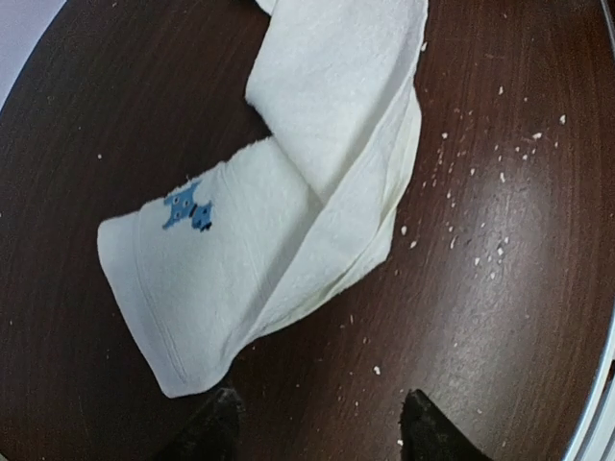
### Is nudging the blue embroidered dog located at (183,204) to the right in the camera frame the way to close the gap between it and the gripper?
yes

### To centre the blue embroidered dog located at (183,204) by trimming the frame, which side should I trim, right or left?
right

